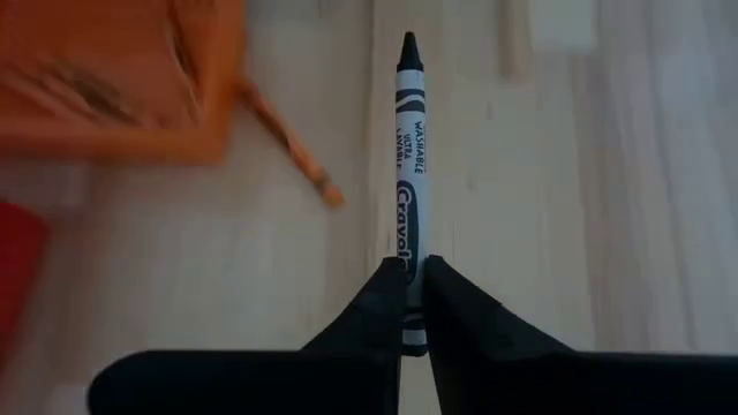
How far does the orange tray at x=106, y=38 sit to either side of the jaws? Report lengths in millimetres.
151mm to the left

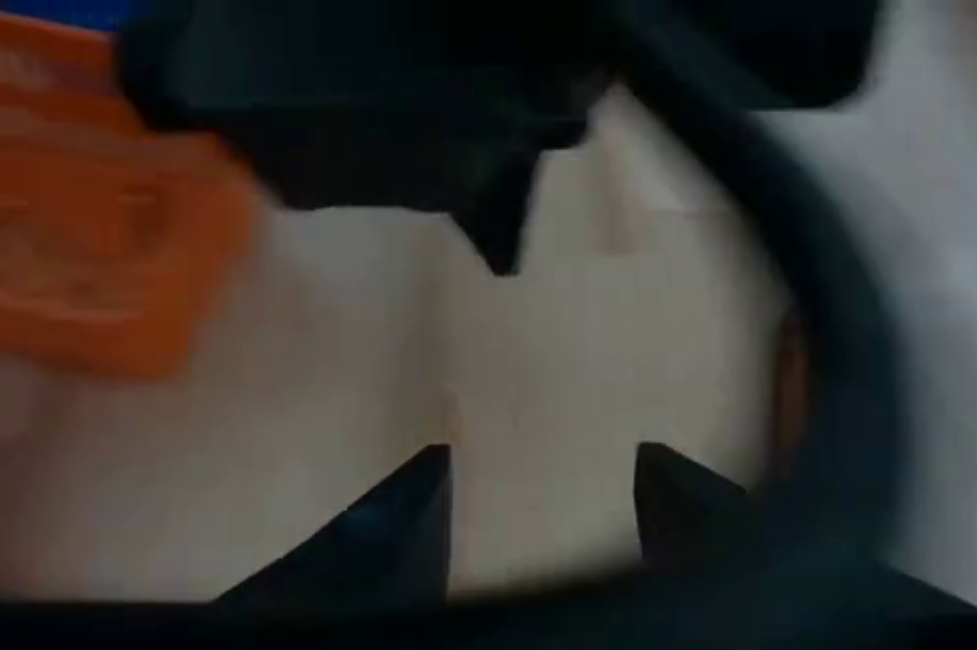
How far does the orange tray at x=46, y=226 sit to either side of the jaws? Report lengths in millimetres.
179mm to the left

